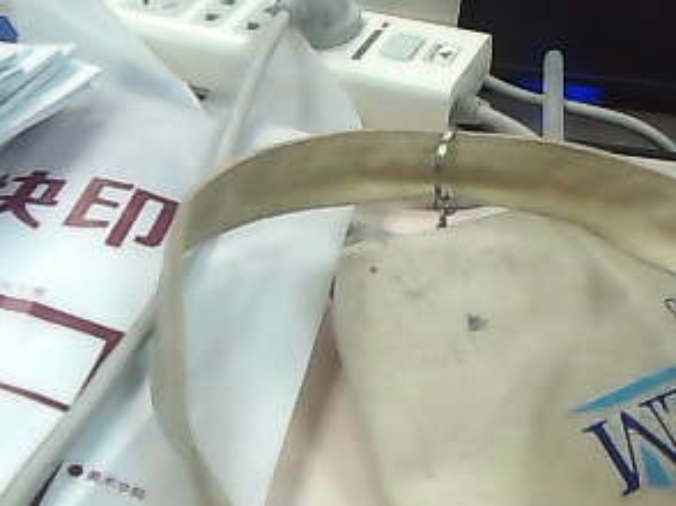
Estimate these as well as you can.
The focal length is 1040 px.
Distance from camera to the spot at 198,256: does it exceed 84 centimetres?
No.

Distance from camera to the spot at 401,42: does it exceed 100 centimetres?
No.

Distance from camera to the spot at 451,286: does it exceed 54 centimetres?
No.

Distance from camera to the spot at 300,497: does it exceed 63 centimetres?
No.

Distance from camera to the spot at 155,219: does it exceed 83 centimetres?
No.

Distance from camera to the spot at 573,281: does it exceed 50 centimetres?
No.

